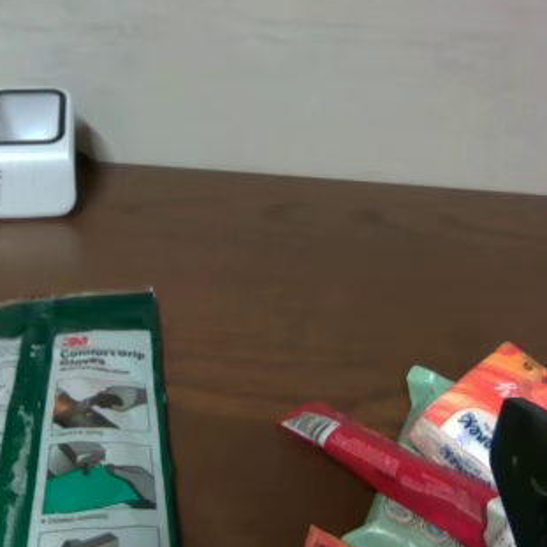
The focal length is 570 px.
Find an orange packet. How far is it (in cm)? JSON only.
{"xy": [454, 426], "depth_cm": 25.5}
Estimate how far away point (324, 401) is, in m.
0.339
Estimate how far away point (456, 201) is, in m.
0.579
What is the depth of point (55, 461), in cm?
28.1
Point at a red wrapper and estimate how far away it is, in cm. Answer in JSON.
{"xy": [447, 496], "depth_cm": 24.2}
